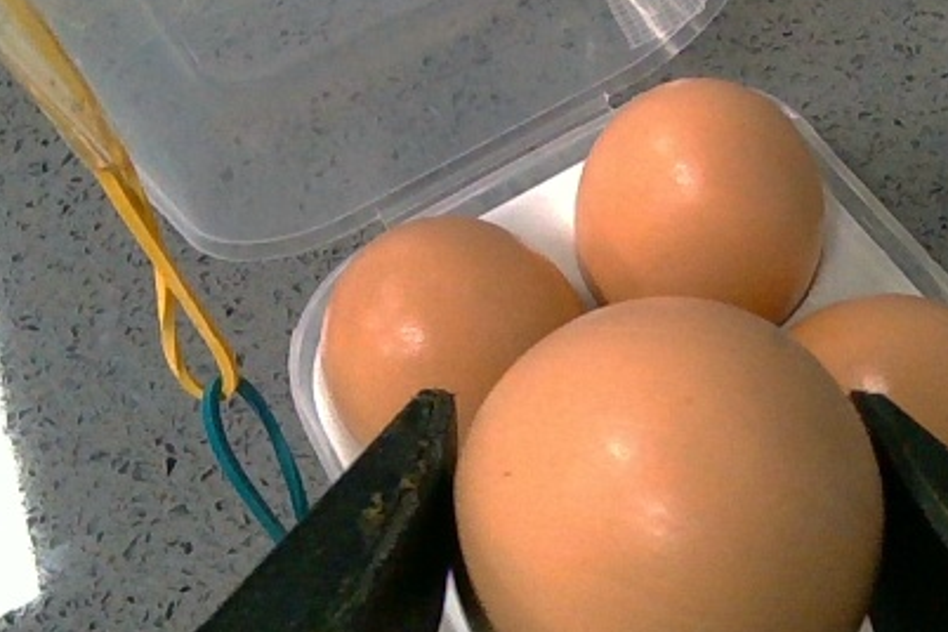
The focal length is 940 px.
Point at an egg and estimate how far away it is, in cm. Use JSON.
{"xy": [673, 503], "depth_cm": 7.5}
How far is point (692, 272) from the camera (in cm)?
14.3
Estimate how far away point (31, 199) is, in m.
0.222
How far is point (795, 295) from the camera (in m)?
0.151
